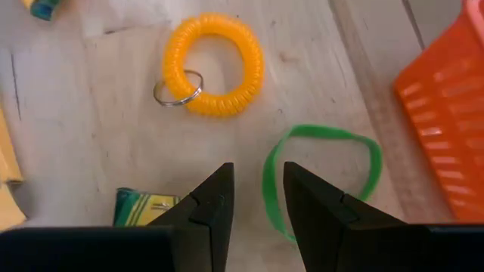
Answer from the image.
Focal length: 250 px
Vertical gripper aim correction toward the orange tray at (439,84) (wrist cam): up
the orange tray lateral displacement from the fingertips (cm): right 6.9
